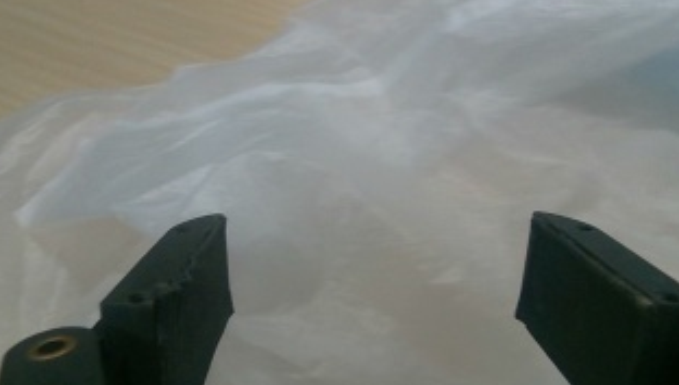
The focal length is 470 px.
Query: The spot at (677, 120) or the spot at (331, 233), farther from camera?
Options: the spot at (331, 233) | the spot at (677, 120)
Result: the spot at (677, 120)
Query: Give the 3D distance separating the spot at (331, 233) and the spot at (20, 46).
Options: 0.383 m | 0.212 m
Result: 0.212 m
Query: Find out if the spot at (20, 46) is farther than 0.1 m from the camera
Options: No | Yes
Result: Yes
